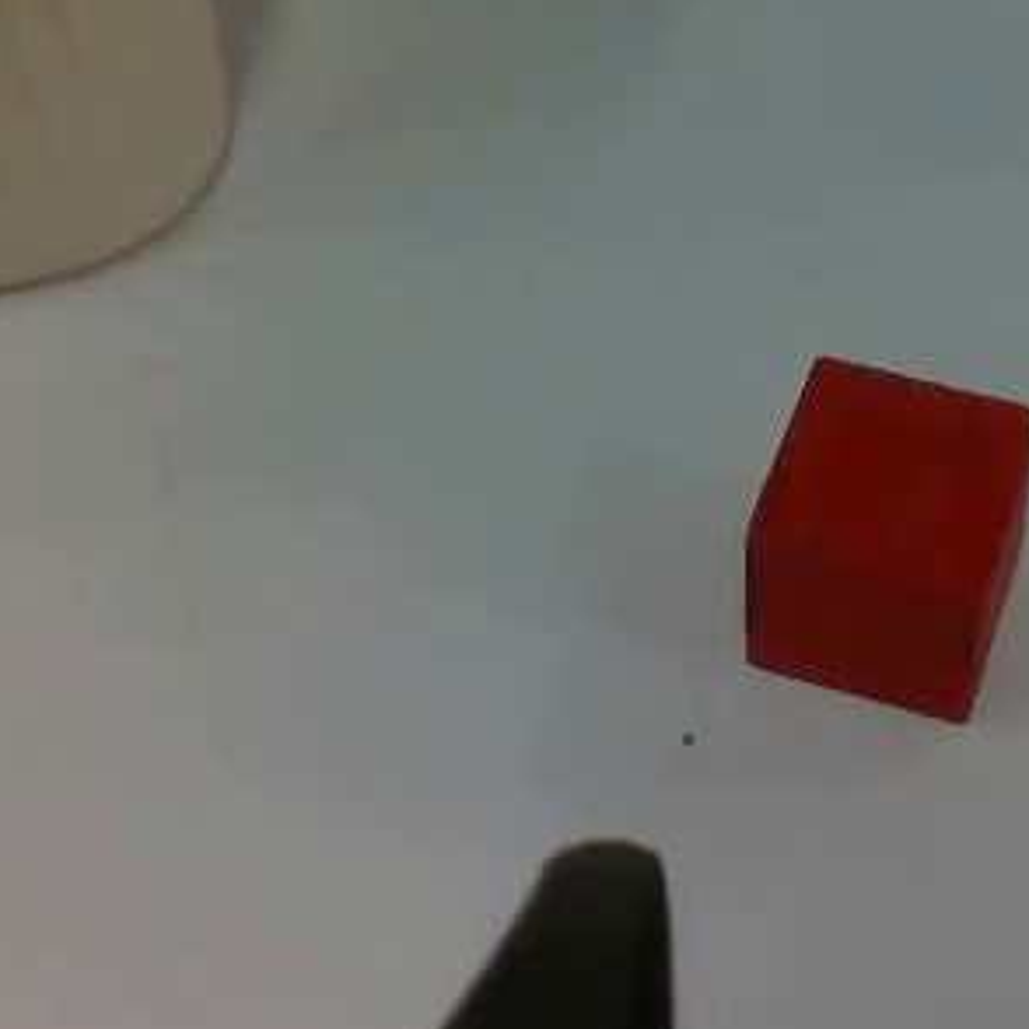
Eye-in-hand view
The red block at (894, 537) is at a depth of 410 mm.
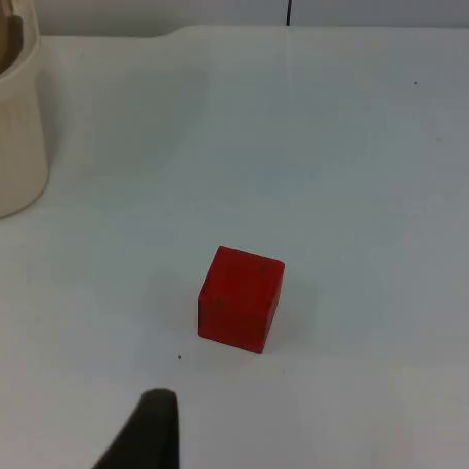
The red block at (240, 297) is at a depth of 410 mm.
